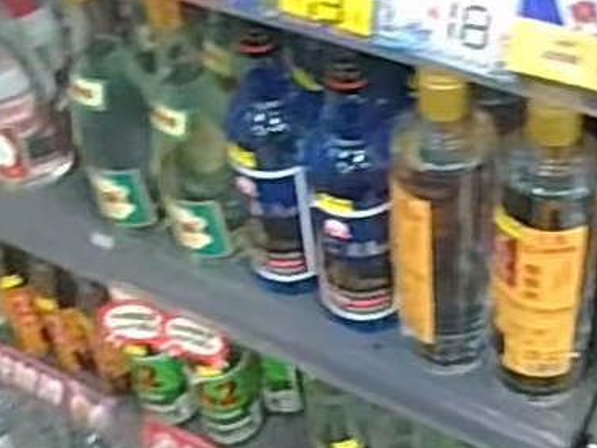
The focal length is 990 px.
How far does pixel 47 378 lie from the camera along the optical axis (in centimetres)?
117.6

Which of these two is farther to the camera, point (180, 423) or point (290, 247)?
point (180, 423)

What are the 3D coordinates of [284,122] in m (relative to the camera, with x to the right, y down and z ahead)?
(-0.009, -0.069, 0.665)

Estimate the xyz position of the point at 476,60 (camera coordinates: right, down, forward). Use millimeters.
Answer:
(84, -77, 458)

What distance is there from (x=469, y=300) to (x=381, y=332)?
0.093 meters

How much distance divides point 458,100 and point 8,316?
73.3 cm

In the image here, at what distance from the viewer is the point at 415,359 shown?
28.14 inches

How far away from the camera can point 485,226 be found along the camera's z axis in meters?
0.592

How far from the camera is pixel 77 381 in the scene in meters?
1.134

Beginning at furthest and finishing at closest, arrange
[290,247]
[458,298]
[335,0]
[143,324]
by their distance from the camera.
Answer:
[143,324]
[290,247]
[458,298]
[335,0]

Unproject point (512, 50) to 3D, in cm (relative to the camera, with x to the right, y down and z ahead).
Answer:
(9.7, -7.8, 43.5)

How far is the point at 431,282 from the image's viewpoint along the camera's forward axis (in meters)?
0.637

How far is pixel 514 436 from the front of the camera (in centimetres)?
70.3

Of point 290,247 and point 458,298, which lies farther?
point 290,247

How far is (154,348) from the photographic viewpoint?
0.986 metres

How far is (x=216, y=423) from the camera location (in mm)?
1051

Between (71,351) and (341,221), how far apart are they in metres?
0.563

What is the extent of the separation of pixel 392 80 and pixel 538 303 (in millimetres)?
165

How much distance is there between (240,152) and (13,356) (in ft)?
2.026

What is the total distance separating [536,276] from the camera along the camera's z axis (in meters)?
0.592

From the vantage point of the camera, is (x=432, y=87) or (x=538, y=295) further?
(x=538, y=295)

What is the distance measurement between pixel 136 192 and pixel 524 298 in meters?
0.335

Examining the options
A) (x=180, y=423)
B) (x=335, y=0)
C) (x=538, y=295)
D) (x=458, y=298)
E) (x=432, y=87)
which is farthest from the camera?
(x=180, y=423)
